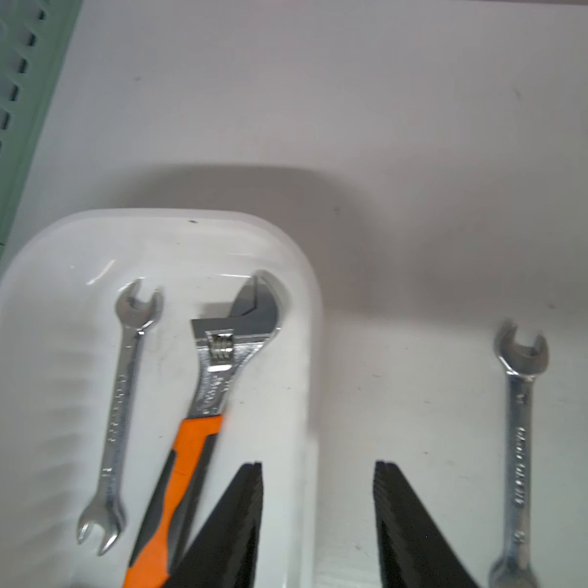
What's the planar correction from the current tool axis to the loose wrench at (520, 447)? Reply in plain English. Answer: Aligning the claw with the loose wrench at (520, 447) in the end effector's frame takes 4.8 in to the right and 2.9 in down.
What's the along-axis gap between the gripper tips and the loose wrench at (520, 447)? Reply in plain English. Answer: The remaining forward travel before the fingers are even with the loose wrench at (520, 447) is 2.9 in.
